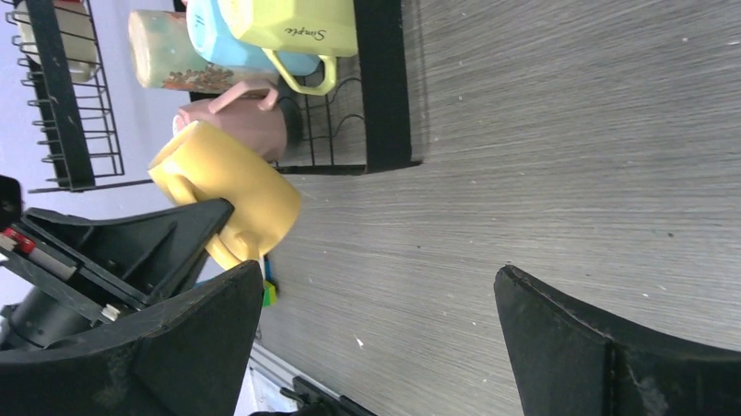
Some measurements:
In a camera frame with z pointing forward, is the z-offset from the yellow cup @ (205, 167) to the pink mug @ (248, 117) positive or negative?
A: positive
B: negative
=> A
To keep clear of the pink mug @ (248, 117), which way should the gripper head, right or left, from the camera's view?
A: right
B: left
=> A
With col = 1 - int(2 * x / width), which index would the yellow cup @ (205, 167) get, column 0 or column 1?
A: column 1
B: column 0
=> A
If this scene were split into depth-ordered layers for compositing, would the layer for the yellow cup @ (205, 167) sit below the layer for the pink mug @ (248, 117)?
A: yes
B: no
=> B
